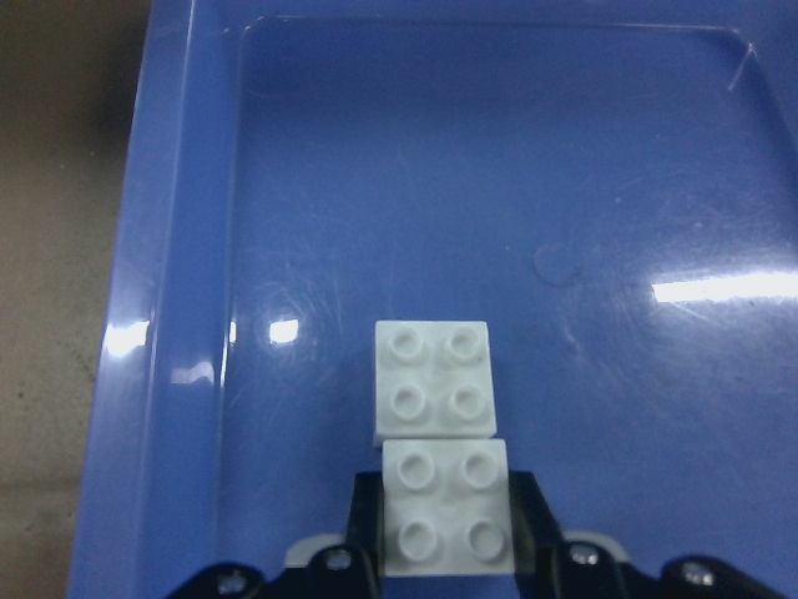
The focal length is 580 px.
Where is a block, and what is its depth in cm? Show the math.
Pixel: (447, 496)
Edges: (447, 440), (449, 575)
Apparent size = sqrt((449 - 447)^2 + (575 - 440)^2) = 135 px
Real size: about 3.1 cm
Distance = focal length * real size / apparent size = 580 * 3.1 / 135 = 13.3 cm
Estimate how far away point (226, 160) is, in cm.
20.0
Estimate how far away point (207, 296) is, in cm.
17.5
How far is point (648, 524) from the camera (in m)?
0.16
